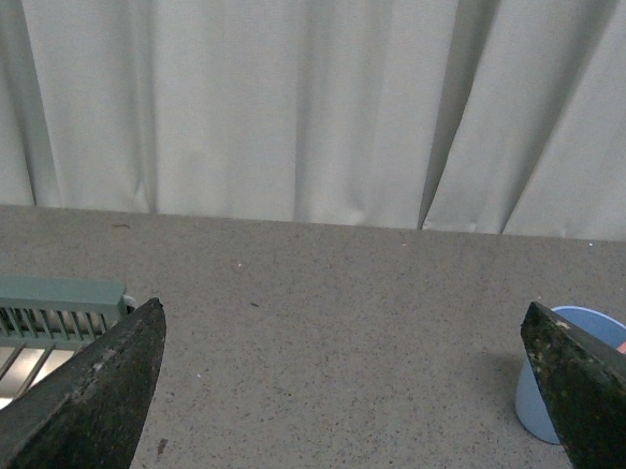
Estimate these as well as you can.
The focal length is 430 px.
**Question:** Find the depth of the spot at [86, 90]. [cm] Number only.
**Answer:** 53.5

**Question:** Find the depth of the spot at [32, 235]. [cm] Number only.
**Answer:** 56.8

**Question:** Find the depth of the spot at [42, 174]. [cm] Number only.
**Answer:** 61.6

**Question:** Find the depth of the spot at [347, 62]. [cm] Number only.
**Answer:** 52.4

